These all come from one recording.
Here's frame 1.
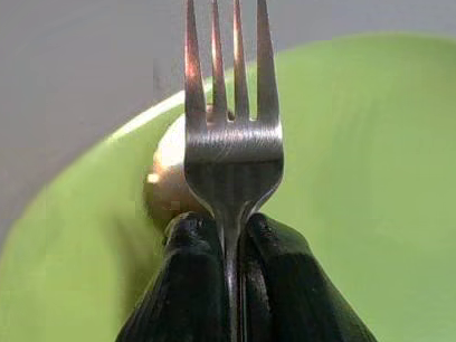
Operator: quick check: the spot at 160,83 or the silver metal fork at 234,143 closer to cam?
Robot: Should be the silver metal fork at 234,143.
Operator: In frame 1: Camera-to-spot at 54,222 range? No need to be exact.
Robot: The spot at 54,222 sits about 17 centimeters away.
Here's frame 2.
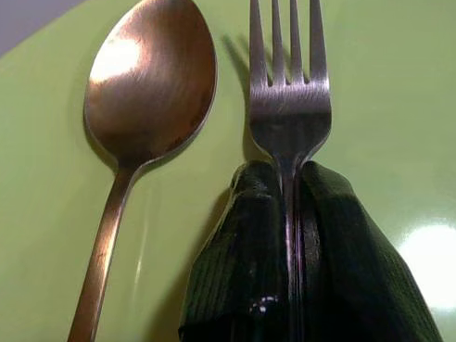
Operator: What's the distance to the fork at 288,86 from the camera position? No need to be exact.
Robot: 11 centimeters, roughly.
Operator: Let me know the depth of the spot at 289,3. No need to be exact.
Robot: Looks like 12 centimeters.
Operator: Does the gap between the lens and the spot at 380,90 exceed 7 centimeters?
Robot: yes
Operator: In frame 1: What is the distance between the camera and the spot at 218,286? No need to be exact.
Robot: Close to 7 centimeters.
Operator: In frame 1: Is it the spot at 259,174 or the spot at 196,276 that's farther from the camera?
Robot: The spot at 259,174 is more distant.
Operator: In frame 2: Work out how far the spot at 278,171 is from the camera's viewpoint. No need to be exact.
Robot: That's 10 centimeters.
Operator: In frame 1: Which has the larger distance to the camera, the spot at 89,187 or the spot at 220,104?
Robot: It's the spot at 89,187.
